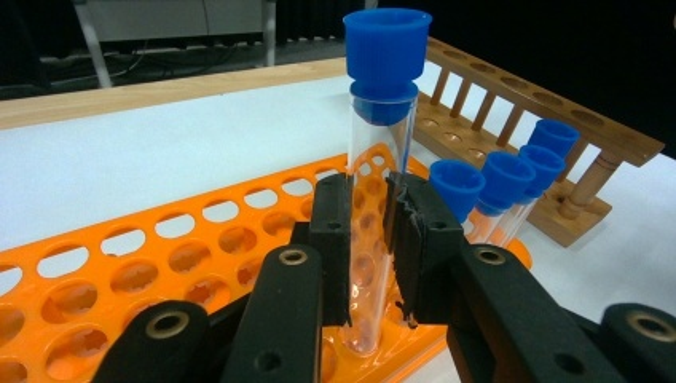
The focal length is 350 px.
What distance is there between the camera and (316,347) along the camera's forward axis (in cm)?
5.0

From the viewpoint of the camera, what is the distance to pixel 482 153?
0.322 metres

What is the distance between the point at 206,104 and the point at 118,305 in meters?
0.262

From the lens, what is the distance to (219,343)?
0.064 metres

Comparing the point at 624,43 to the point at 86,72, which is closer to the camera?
the point at 624,43

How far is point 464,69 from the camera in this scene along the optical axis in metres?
0.288

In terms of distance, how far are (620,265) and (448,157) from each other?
0.154m

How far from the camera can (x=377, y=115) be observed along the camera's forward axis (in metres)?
0.065

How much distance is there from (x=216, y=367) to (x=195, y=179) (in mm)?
227

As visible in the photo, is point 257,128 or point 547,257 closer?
point 547,257

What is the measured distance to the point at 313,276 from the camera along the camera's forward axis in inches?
2.49

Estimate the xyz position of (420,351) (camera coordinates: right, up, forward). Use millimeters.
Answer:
(33, -64, 138)

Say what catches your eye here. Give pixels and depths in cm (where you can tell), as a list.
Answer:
- clear glass tube (375, 198)
- slatted wooden rack (510, 120): 31.8 cm

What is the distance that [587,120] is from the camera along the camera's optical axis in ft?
0.772

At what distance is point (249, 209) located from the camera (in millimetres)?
181

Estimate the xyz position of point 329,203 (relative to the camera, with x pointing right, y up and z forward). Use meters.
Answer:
(-0.002, -0.003, 0.084)

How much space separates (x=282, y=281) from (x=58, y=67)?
2.133m

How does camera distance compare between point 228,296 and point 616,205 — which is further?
point 616,205
